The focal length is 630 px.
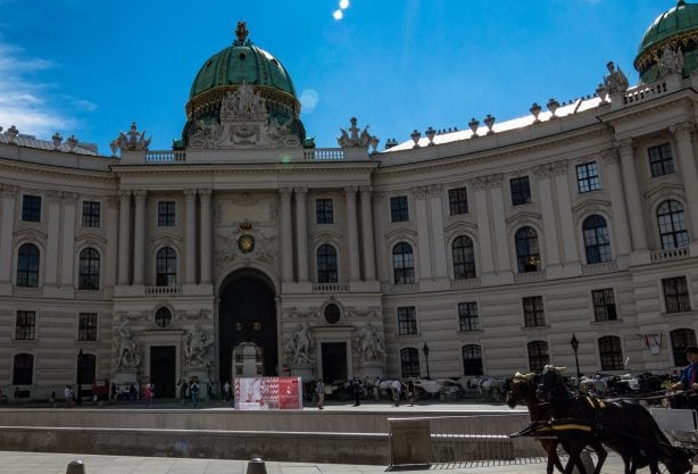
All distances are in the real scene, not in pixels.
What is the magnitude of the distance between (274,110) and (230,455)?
1724 inches

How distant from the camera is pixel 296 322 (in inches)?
1811

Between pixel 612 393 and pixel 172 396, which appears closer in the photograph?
pixel 612 393

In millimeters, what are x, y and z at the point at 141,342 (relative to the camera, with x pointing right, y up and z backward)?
(-14891, -7582, -43725)

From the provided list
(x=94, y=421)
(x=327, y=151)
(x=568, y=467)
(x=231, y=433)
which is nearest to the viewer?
(x=568, y=467)

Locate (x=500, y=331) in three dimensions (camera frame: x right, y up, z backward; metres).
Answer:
(10.21, -6.55, -45.62)

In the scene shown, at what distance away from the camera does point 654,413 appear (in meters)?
12.7

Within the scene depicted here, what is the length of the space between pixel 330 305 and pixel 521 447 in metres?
31.1

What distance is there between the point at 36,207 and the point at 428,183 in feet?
97.3

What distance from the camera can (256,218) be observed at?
160 ft

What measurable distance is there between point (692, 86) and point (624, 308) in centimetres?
1431

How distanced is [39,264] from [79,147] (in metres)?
13.6

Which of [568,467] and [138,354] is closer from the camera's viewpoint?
[568,467]

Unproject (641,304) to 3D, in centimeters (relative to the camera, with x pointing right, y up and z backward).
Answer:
(1752, -412, -4147)

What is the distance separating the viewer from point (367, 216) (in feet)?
161

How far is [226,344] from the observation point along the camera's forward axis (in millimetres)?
47480

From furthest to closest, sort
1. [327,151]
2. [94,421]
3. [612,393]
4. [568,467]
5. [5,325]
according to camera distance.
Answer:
[327,151] → [5,325] → [612,393] → [94,421] → [568,467]

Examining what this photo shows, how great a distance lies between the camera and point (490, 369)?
149ft

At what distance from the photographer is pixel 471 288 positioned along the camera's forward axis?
47.0 meters

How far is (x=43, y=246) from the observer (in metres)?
44.4

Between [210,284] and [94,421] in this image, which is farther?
[210,284]

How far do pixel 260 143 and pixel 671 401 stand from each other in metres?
40.9

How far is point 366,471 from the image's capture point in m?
14.6
